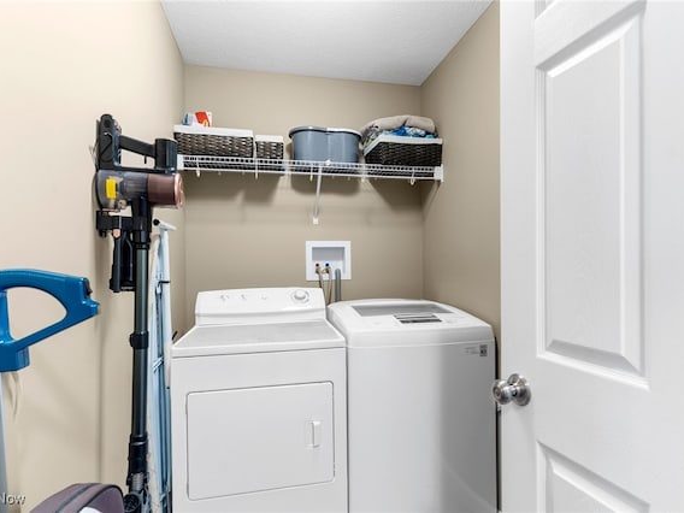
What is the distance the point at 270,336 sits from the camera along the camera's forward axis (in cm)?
153

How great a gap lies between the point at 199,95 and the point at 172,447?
77.1 inches

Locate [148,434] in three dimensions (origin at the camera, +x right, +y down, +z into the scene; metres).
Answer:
(-0.67, 0.61, 1.20)

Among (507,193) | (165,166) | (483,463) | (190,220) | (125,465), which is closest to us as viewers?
(507,193)

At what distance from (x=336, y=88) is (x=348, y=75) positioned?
0.37 ft

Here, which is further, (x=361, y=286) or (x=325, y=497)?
(x=361, y=286)

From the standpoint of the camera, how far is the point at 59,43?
0.87 metres

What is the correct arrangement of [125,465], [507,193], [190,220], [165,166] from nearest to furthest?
[507,193], [165,166], [125,465], [190,220]

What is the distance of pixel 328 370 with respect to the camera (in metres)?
1.47

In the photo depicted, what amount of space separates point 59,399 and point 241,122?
1819 millimetres

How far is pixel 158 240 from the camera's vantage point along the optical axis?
1412mm

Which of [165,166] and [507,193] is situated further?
[165,166]

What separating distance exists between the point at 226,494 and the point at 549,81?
172cm

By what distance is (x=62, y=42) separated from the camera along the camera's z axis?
0.88m

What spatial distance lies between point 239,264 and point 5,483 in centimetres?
173

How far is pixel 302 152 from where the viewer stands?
2.04m

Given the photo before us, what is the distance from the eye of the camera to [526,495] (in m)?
0.83

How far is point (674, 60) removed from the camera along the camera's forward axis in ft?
1.77

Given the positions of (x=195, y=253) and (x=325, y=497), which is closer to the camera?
(x=325, y=497)

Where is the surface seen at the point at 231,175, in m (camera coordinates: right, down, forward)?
(-0.69, -0.51, 2.18)

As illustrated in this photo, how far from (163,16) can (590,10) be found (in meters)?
1.84

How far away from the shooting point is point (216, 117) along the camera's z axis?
219 cm

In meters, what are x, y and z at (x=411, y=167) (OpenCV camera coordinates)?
(0.42, -0.54, 2.11)
